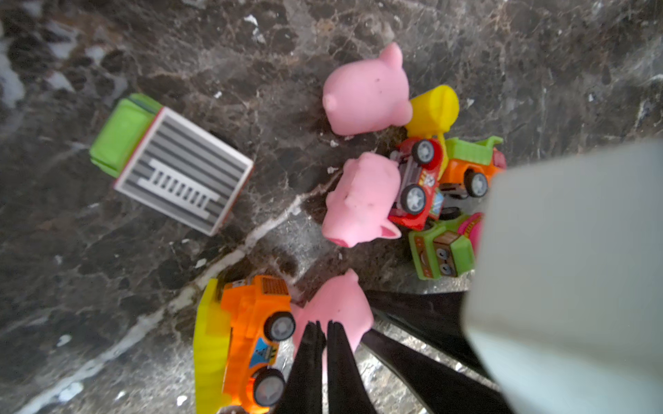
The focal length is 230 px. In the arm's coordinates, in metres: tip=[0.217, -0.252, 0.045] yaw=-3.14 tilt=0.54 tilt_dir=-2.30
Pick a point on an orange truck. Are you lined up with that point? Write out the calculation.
Orange truck: at (251, 333)
Spot straight below the gripper: (309, 306)
Gap right in the picture ≈ -0.029 m
Gap up in the picture ≈ 0.003 m
Picture right, in the arm's axes = (cos(yaw), sin(yaw)) = (cos(-3.14), sin(-3.14)) = (-1.000, -0.002)
Picture up, in the arm's axes = (-sin(yaw), cos(yaw)) = (0.002, -1.000)
Move = gap right × picture right + gap up × picture up = -0.029 × (-1.000, -0.002) + 0.003 × (0.002, -1.000) = (0.029, -0.003) m
Target = tip + move = (0.217, -0.252) + (0.029, -0.003) = (0.246, -0.255) m
Length of the move = √(0.029² + (-0.003)²) = 0.029 m
Lined up (within 0.02 m)? 0.029 ≥ 0.02, so no
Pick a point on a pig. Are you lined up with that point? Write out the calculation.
Pig: at (336, 305)
Spot straight below the gripper: (309, 306)
Gap right in the picture ≈ 0.012 m
Gap up in the picture ≈ 0.002 m
Picture right, in the arm's axes = (cos(yaw), sin(yaw)) = (cos(-3.14), sin(-3.14)) = (-1.000, -0.002)
Picture up, in the arm's axes = (-sin(yaw), cos(yaw)) = (0.002, -1.000)
Move = gap right × picture right + gap up × picture up = 0.012 × (-1.000, -0.002) + 0.002 × (0.002, -1.000) = (-0.012, -0.002) m
Target = tip + move = (0.217, -0.252) + (-0.012, -0.002) = (0.205, -0.254) m
Length of the move = √((-0.012)² + (-0.002)²) = 0.012 m
Lined up (within 0.02 m)? 0.012 < 0.02, so yes
